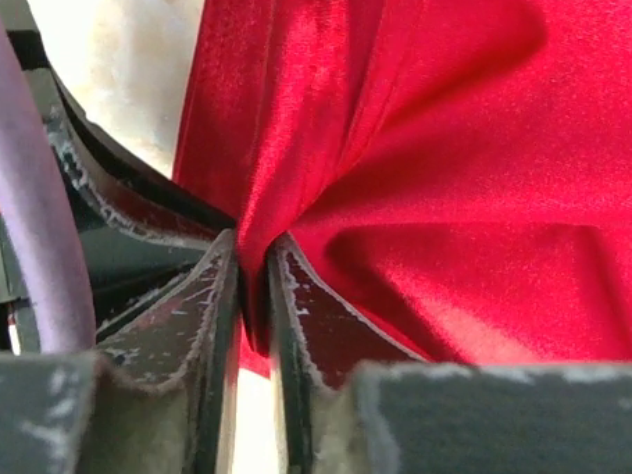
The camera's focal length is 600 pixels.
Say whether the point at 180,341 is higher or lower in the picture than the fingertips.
In the picture, the point at 180,341 appears lower than the fingertips.
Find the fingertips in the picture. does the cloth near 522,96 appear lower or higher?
The cloth near 522,96 is higher in the picture.
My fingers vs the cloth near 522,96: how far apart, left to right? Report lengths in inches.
Best guess: 2.9 inches to the right.
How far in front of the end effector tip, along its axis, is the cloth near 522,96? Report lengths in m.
That'd be 0.037 metres.
